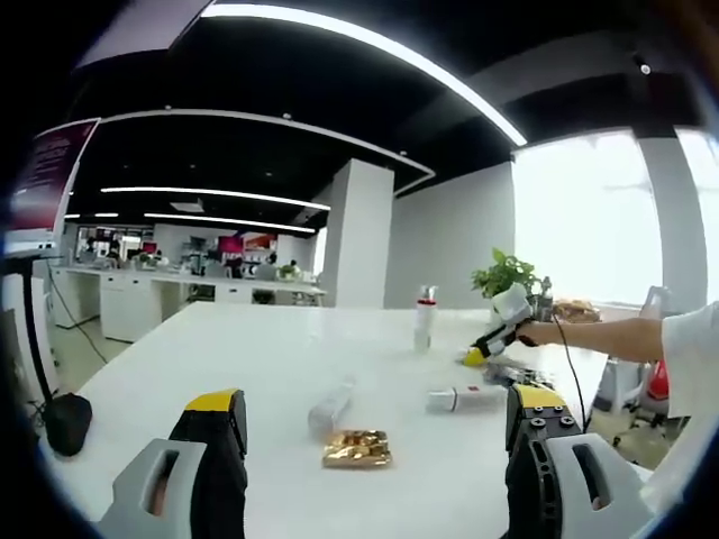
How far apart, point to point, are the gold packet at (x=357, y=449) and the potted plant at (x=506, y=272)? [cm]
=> Best guess: 102.8 centimetres.
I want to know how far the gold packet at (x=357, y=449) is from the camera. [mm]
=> I'd say 190 millimetres.
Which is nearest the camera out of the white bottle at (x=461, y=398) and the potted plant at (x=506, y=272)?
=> The closer one is the white bottle.
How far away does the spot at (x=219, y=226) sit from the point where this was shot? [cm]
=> 476.4 centimetres, roughly.
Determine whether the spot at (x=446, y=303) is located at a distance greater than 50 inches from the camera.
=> yes
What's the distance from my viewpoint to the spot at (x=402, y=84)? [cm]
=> 165.1 centimetres.
